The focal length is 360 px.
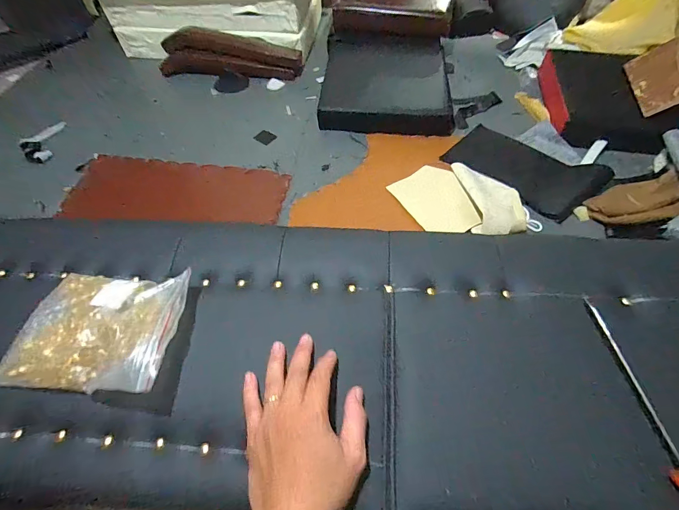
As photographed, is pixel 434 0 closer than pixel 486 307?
No

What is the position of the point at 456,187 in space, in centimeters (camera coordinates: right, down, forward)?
(34.3, -19.9, 105.2)

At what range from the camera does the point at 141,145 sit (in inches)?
52.59

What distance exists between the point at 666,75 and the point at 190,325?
1.513m

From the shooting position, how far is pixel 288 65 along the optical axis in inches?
60.10

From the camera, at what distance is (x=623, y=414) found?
40.1 centimetres

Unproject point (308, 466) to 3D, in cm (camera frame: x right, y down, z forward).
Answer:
(-2.6, 17.8, 30.3)

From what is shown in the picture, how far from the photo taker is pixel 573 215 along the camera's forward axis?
3.336ft

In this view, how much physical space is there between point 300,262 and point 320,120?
96.4 centimetres

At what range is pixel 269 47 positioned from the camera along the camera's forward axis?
4.954 feet

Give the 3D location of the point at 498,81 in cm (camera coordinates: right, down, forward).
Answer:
(62.0, -67.4, 139.6)

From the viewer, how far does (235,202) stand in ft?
3.550

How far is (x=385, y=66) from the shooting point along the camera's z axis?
1.416 meters

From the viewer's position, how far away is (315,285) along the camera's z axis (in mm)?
463

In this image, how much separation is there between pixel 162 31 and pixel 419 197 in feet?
4.582

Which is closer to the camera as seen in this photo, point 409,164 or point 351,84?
point 409,164

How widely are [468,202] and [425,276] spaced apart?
2.090 feet

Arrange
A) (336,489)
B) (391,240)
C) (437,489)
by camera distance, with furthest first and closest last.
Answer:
(391,240), (437,489), (336,489)

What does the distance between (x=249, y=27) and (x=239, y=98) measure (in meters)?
0.322

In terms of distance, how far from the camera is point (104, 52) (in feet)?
5.750

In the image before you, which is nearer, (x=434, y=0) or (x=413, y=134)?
(x=413, y=134)

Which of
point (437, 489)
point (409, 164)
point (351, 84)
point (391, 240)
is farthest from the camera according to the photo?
point (351, 84)

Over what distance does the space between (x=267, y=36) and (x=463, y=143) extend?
0.955 metres
